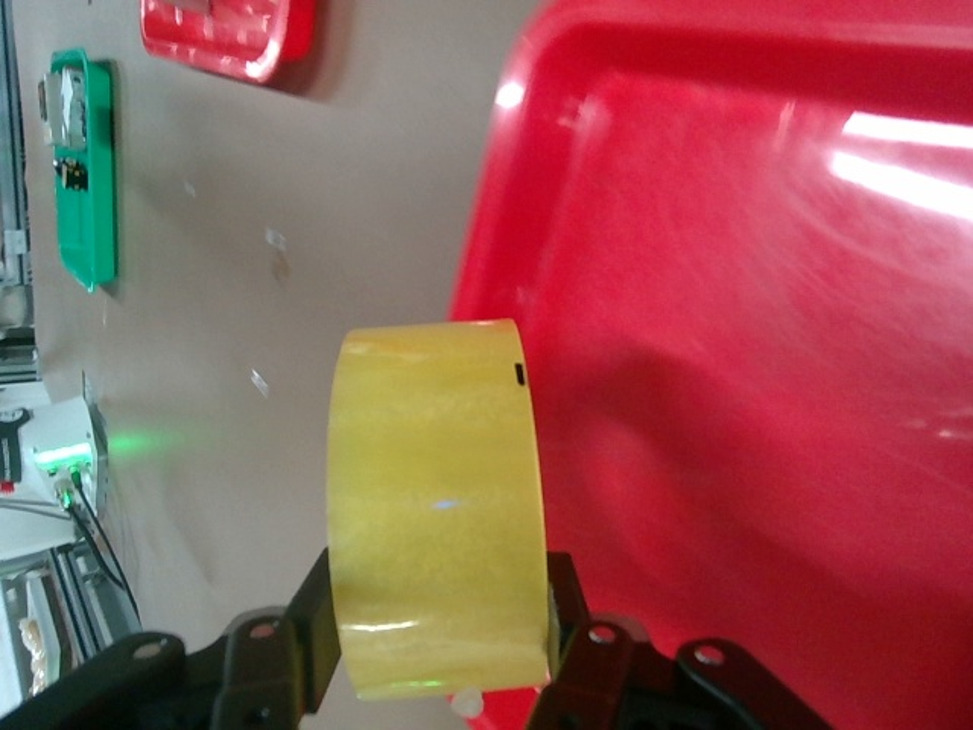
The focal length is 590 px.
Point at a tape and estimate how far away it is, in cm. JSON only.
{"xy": [434, 487], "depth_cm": 12.8}
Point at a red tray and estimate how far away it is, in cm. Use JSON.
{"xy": [730, 382], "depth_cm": 21.2}
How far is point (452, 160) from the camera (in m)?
0.31
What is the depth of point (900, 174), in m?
0.17
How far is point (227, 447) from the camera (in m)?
0.60
